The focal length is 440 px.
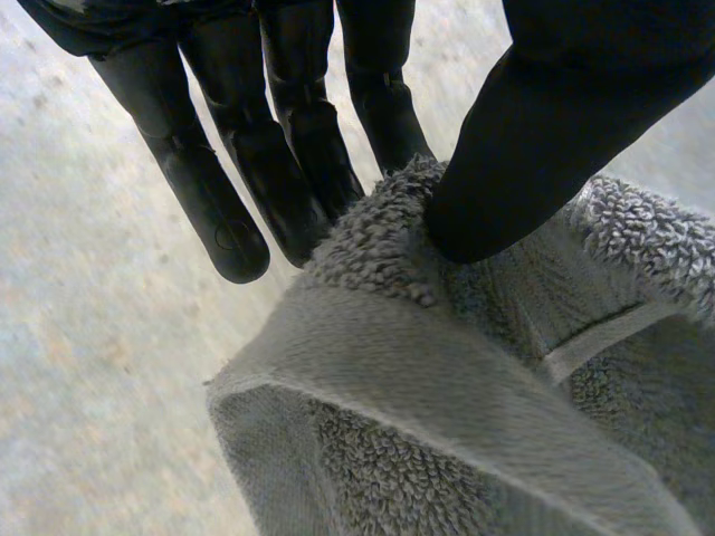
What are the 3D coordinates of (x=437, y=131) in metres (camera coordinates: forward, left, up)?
(0.805, -0.145, 0.259)

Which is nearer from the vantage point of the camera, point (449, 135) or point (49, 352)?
point (49, 352)

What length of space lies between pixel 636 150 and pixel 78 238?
42.13 inches

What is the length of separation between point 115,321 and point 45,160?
9.71 inches

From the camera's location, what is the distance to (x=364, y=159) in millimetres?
755

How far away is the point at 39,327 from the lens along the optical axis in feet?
1.85

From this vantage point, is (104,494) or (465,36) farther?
(465,36)

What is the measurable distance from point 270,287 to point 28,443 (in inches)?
14.02

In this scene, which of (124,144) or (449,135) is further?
(449,135)

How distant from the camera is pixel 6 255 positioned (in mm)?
568

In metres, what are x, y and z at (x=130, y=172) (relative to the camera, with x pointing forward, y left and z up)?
(0.634, 0.332, 0.145)

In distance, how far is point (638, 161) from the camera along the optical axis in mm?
940

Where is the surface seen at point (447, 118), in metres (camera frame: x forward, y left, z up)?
(0.817, -0.166, 0.286)

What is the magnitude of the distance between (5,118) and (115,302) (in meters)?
0.30

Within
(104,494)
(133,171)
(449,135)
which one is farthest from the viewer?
(449,135)

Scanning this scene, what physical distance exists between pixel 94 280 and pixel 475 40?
0.81 meters

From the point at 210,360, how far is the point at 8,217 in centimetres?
32.6

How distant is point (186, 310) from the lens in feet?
2.03

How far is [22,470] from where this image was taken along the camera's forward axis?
52.9 cm

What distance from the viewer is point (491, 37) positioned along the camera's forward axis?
34.71 inches

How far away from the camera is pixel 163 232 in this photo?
2.072ft

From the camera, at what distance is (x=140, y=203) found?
2.066ft

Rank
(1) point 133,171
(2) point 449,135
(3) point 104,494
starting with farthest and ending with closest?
(2) point 449,135 > (1) point 133,171 > (3) point 104,494
